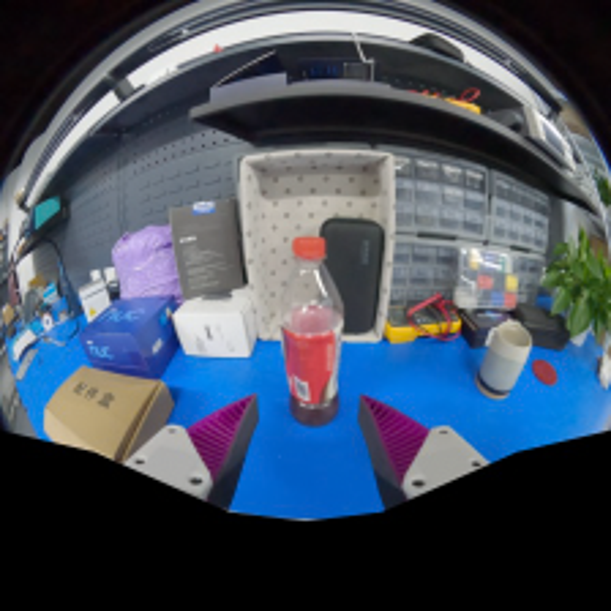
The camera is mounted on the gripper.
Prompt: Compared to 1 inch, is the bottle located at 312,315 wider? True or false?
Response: True.

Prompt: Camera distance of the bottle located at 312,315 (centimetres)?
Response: ~22.7 centimetres.

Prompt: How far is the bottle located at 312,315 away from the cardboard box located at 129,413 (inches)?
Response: ~11.0 inches.

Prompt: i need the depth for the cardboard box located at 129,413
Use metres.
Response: ~0.225 metres.

